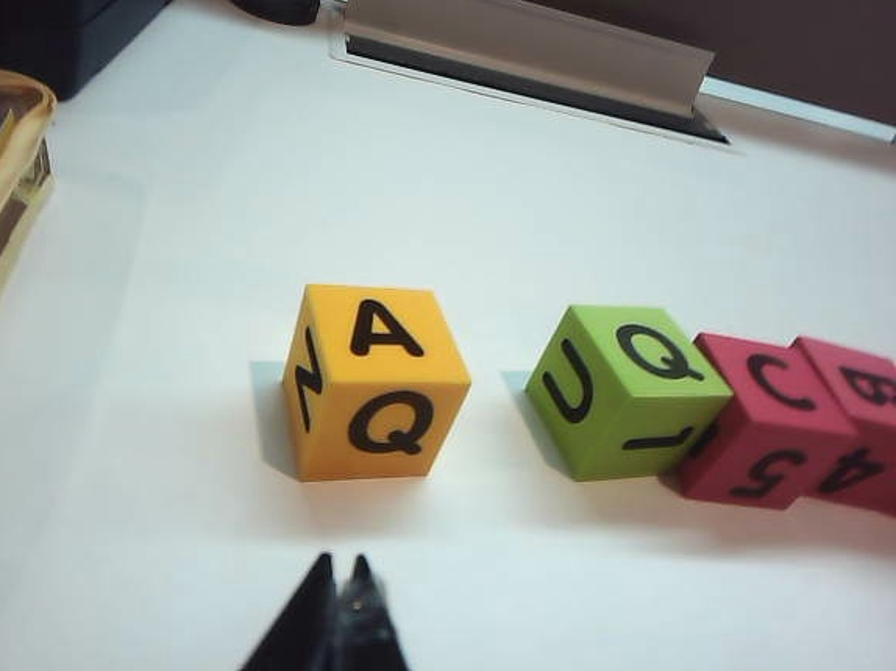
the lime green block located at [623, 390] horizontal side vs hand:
right
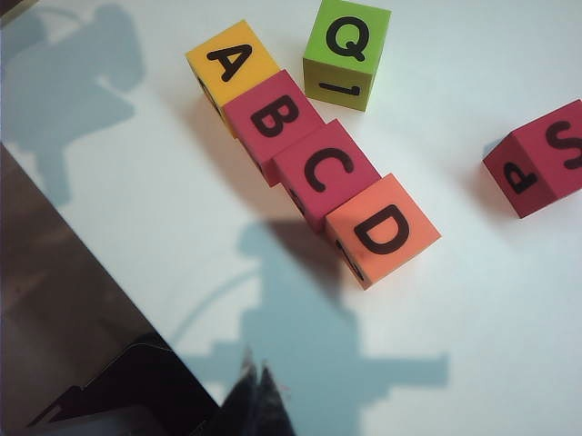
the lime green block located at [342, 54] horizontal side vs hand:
right
